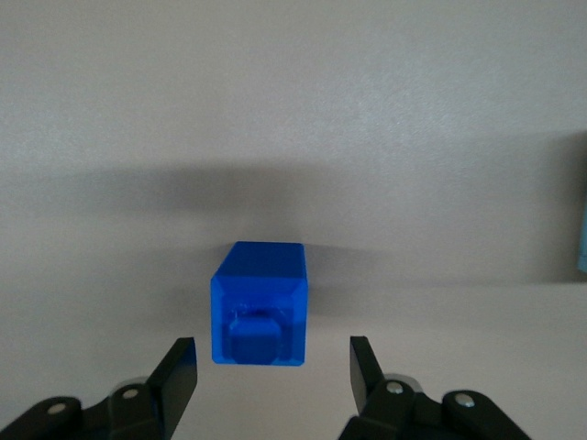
- Compare pixel column 56, row 388 with pixel column 92, row 48: which one is closer to the camera?
- pixel column 92, row 48
- Compare pixel column 448, row 119 with pixel column 126, row 387: which one is closer to the camera?
- pixel column 126, row 387
- Along the viewing direction, how far away is pixel column 146, row 292?
- about 23.7 cm
- What depth would a depth sensor at the camera report for pixel column 66, row 278?
- about 23.6 cm
